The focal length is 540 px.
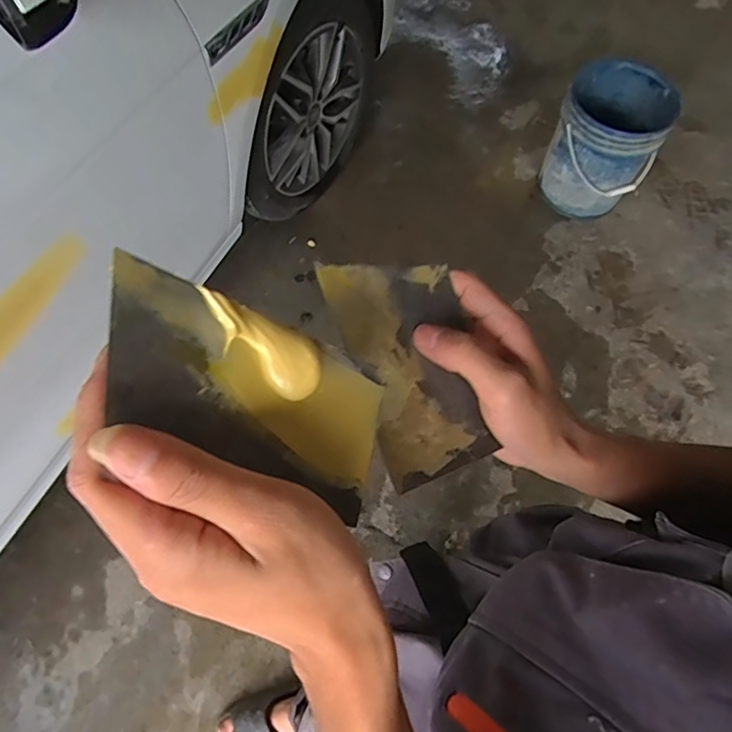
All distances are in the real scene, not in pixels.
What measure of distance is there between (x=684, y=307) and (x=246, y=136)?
4.228 feet

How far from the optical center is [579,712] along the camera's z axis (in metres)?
0.25

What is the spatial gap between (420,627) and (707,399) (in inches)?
53.37

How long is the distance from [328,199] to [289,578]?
1.64 m

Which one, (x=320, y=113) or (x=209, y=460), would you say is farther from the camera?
(x=320, y=113)

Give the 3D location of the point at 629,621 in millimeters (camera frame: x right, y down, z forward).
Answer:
(112, 108, 228)

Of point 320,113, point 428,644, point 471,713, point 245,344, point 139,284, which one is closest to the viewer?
point 139,284

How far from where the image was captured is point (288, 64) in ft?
4.06

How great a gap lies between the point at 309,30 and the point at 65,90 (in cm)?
70.7

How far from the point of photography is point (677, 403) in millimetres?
1462

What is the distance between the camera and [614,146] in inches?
55.02

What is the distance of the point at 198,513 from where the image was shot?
0.18 meters

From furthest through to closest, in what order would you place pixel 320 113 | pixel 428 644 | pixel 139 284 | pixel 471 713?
pixel 320 113, pixel 428 644, pixel 471 713, pixel 139 284

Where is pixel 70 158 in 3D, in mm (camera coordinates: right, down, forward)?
(-446, -313, 809)

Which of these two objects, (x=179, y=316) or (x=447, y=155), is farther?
(x=447, y=155)

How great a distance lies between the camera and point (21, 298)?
0.81 metres

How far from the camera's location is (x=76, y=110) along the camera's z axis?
2.620 ft

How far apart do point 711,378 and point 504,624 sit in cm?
146.5

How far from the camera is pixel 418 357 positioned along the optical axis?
30.5 cm

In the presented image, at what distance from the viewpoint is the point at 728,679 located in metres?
0.18

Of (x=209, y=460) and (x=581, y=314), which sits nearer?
(x=209, y=460)

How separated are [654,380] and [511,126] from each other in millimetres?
956

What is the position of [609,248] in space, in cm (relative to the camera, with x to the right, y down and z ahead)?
(74.4, -35.9, 164.0)
